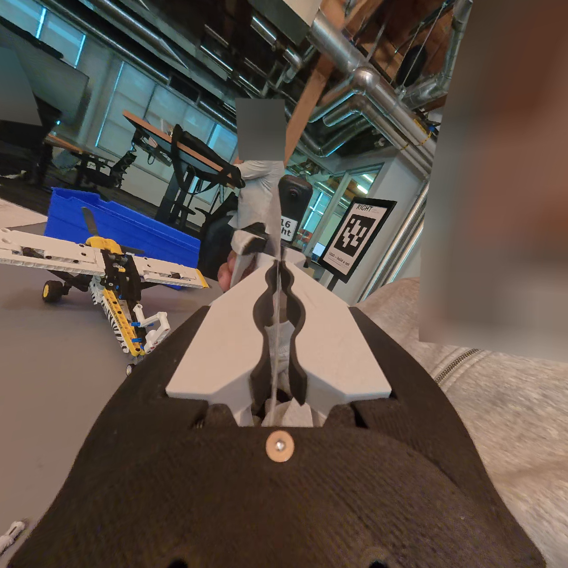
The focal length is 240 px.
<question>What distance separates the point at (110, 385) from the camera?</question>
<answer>Around 257 millimetres</answer>
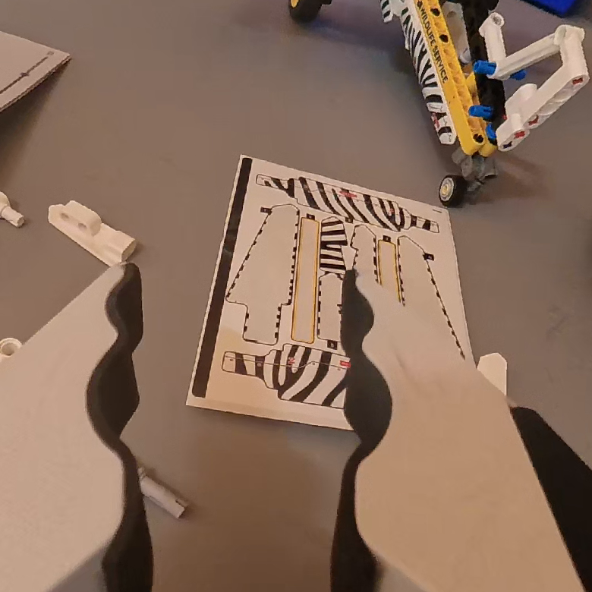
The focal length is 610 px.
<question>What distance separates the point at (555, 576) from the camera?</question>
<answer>Around 69 millimetres</answer>
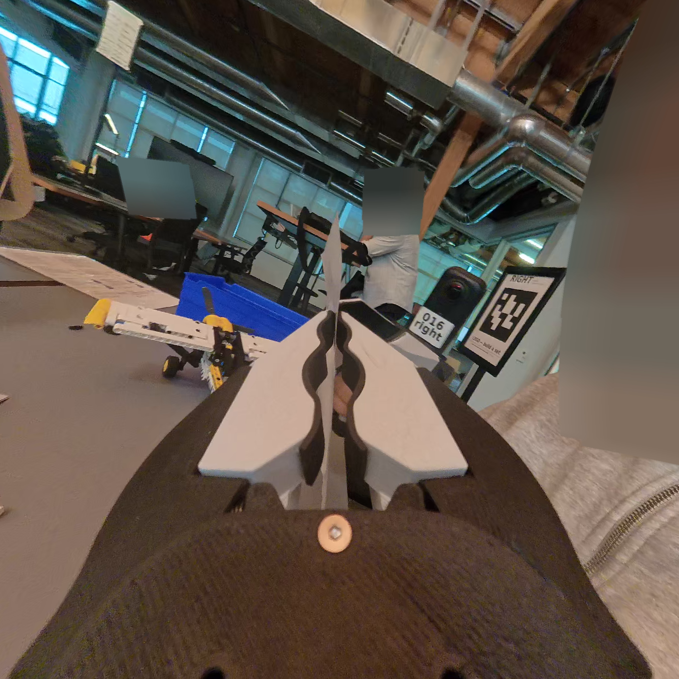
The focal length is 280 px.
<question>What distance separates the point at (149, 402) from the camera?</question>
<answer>Around 344 millimetres</answer>
